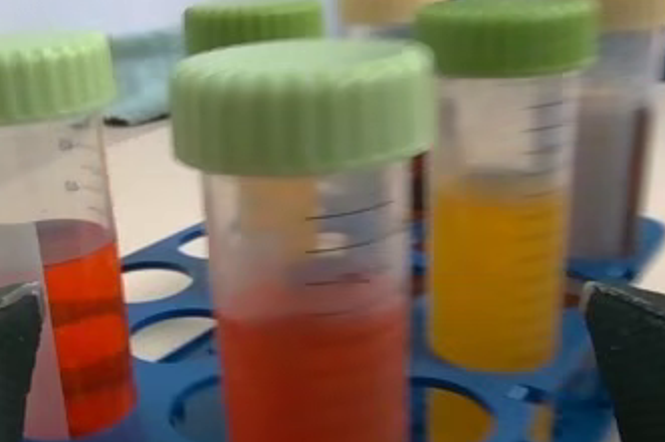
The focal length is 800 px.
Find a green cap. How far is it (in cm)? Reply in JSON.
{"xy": [310, 107], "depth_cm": 10.0}
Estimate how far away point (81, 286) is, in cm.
15.8
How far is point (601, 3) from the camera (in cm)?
20.2
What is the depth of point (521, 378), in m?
0.174
